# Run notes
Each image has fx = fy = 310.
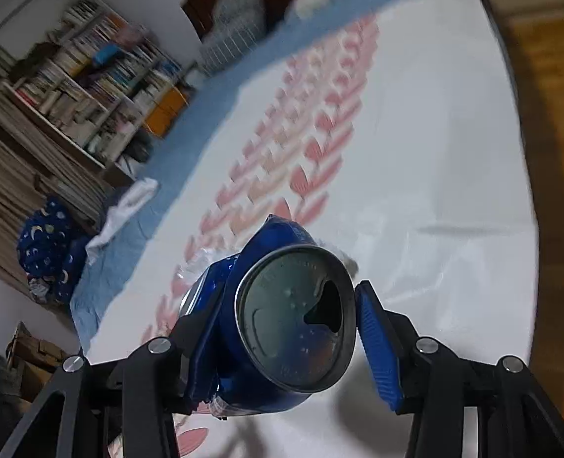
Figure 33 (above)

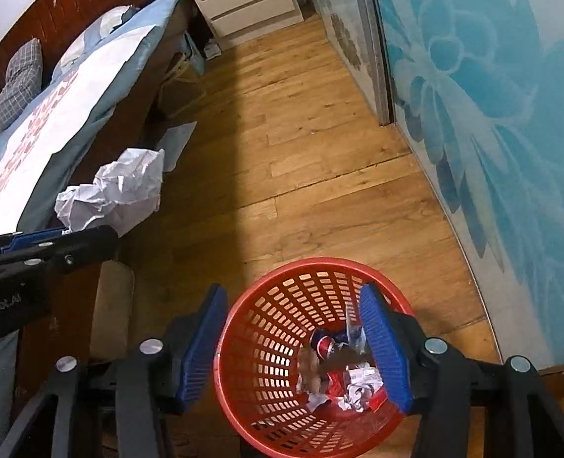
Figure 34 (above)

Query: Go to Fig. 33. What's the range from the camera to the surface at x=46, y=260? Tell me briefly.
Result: 1465 mm, roughly.
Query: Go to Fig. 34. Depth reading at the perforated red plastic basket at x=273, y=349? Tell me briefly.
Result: It's 502 mm away.
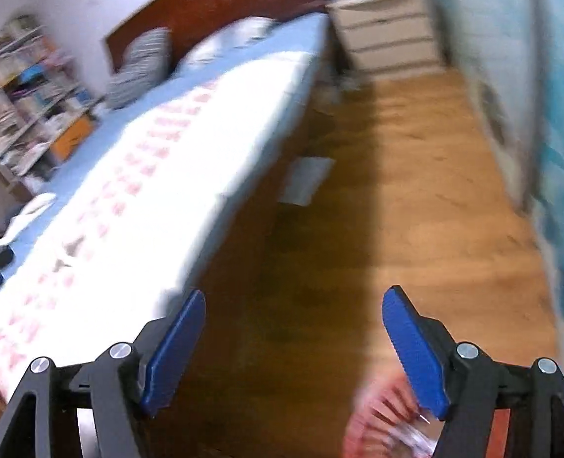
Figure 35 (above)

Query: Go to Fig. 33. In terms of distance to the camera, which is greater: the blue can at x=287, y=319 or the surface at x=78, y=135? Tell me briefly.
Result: The surface at x=78, y=135.
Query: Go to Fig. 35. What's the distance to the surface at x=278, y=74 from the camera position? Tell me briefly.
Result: The surface at x=278, y=74 sits about 798 mm away.
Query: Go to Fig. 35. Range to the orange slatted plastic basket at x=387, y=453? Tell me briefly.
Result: Around 467 mm.
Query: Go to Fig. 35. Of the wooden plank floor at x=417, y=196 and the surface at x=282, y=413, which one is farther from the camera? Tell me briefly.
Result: My answer is the wooden plank floor at x=417, y=196.
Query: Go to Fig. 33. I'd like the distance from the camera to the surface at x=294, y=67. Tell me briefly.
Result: It's about 831 mm away.
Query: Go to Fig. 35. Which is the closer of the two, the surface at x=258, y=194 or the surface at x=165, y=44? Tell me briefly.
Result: The surface at x=258, y=194 sits closer.
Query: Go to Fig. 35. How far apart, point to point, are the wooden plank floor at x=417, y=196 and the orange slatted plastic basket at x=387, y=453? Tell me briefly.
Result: Straight line: 766 mm.
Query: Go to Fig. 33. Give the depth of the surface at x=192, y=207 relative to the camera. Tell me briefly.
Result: About 751 mm from the camera.
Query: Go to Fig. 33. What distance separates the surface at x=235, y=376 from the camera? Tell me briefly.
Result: Roughly 102 mm.
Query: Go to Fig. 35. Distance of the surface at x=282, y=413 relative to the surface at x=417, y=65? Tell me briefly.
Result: Close to 1700 mm.
